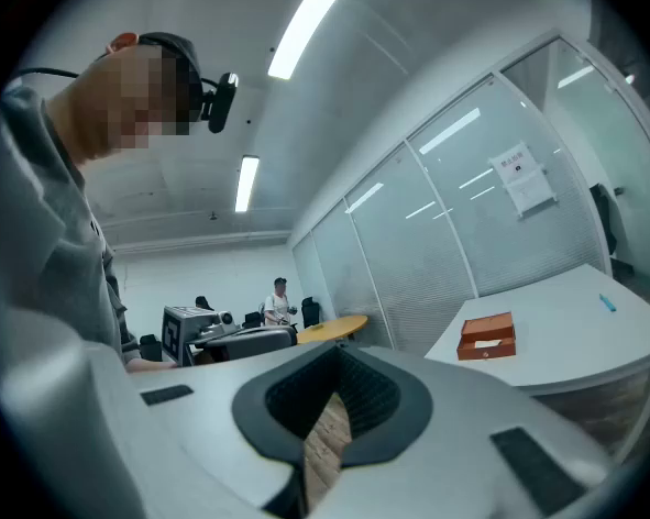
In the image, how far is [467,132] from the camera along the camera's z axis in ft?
2.834

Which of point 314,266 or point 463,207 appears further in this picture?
point 314,266

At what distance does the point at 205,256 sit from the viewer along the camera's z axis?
334.9cm

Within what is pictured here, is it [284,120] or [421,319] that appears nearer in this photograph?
[421,319]

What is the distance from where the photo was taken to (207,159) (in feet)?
7.373

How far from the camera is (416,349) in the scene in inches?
62.94

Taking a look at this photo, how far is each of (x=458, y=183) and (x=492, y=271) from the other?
30.25 inches

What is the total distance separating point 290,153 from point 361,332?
3202 millimetres

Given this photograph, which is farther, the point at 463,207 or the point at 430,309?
the point at 430,309

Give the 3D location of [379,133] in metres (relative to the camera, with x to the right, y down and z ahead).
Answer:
(0.605, -1.433, 1.549)

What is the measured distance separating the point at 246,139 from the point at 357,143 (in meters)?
1.748

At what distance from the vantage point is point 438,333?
137.1 centimetres

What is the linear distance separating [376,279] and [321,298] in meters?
1.500

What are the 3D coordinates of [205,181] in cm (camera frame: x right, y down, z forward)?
(-230.7, -145.7, 265.0)

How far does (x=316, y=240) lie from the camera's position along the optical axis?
3.034m

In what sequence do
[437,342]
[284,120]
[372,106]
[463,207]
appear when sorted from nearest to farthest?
[437,342], [463,207], [372,106], [284,120]

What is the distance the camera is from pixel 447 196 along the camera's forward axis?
3.802 feet

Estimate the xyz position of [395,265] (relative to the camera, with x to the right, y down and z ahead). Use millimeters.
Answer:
(770, 69, 1724)

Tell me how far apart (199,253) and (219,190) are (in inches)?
57.79

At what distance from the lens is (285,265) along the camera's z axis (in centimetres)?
397.4

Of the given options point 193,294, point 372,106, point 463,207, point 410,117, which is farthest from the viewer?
point 193,294

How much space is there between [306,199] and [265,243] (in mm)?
1588

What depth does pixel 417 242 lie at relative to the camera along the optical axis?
4.830 feet
